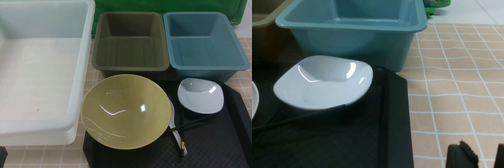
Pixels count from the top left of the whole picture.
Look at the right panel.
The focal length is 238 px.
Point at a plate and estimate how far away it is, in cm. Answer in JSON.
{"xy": [324, 81], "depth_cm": 38.5}
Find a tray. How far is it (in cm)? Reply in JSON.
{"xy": [337, 157], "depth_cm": 27.5}
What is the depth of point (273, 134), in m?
0.301
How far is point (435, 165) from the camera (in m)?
0.276
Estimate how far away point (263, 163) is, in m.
0.267
